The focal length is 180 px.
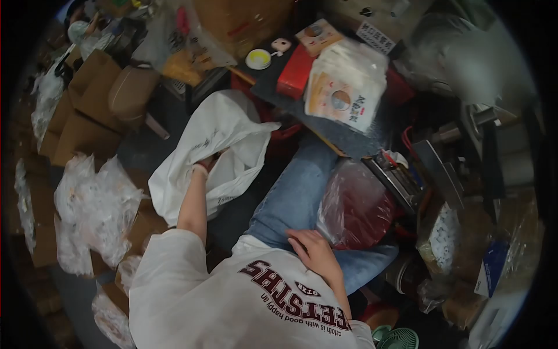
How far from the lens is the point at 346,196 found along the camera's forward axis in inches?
28.98

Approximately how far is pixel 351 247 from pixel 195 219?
1.669 ft

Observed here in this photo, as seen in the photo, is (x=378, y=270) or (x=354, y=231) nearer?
(x=378, y=270)

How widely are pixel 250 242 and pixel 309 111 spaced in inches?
14.24

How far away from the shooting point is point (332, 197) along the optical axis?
21.58 inches

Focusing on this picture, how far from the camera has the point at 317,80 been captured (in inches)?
13.85

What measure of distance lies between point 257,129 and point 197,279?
1.314 ft

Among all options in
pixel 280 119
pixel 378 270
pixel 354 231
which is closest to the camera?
pixel 378 270

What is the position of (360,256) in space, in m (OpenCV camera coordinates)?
(0.271, 0.249, 0.505)

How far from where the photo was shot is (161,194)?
43.2cm

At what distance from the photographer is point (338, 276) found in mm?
329

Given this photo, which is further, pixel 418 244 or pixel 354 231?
pixel 354 231

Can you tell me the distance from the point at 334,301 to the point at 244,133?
0.459 meters

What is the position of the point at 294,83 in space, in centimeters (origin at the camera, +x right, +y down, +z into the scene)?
(3.6, -20.5, 34.0)

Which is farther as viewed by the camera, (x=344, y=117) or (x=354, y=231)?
(x=354, y=231)

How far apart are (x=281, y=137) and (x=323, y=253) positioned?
1.475 feet

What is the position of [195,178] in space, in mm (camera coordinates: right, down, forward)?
(-221, -4, 448)

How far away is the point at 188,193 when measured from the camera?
0.414m

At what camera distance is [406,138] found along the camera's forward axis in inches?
12.34

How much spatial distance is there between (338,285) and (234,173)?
1.506 feet

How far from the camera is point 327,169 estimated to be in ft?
1.646

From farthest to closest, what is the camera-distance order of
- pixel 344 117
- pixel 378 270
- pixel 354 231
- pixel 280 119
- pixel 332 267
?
pixel 280 119
pixel 354 231
pixel 378 270
pixel 344 117
pixel 332 267

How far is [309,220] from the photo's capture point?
0.494 metres
